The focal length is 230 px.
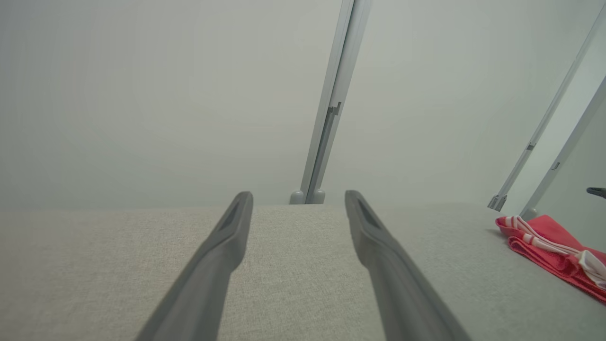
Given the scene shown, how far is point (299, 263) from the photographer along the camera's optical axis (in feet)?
0.774

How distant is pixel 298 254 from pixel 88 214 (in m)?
0.249

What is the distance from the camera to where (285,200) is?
2.199 ft

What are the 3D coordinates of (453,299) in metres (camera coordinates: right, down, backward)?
(0.151, 0.118, -0.229)

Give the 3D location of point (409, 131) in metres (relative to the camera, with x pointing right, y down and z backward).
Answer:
(0.330, -0.157, -0.725)

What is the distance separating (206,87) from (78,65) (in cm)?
20.8

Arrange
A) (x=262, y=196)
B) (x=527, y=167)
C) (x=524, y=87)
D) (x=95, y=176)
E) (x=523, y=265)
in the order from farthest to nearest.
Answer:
(x=527, y=167) > (x=524, y=87) > (x=262, y=196) > (x=95, y=176) > (x=523, y=265)

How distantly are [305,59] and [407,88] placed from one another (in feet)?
1.040

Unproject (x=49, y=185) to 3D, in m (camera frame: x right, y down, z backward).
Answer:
(-0.500, 0.008, -0.435)

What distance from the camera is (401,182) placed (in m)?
0.818

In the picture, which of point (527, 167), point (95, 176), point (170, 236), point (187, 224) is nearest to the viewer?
point (170, 236)

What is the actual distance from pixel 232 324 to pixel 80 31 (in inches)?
20.05

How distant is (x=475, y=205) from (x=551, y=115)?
0.803m

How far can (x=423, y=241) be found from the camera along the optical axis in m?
0.320

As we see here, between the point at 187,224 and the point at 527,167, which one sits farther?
the point at 527,167

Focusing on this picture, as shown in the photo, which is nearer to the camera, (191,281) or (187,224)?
(191,281)

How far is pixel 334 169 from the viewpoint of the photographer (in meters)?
0.699

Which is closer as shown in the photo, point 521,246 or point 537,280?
point 537,280

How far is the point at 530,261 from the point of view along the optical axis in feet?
1.071

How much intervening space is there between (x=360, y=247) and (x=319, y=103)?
54.3 cm

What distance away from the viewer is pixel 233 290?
194 mm

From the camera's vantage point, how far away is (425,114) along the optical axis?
2.352ft

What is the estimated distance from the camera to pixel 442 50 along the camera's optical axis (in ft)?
2.074
